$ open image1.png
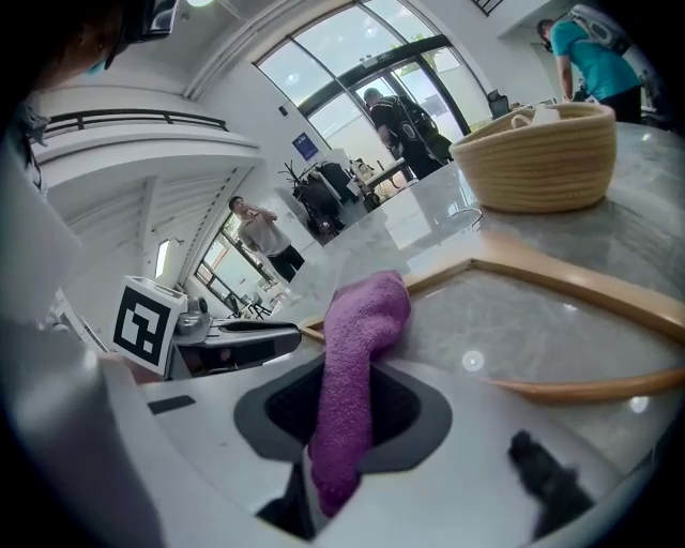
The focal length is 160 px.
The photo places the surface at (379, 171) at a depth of 254cm.
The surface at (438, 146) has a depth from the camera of 115cm.
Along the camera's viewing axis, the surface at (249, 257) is 415cm out.
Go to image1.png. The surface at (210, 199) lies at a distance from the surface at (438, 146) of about 415cm.
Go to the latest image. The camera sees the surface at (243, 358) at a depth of 12cm.
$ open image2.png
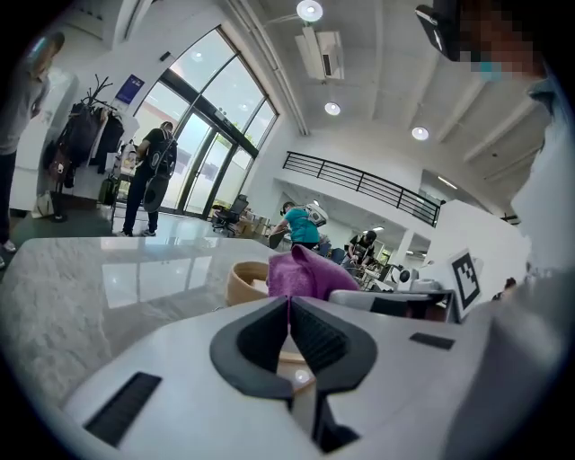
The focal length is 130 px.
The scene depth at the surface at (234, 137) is 329cm.
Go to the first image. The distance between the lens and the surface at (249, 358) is 13cm.
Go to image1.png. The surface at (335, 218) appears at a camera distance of 249cm.
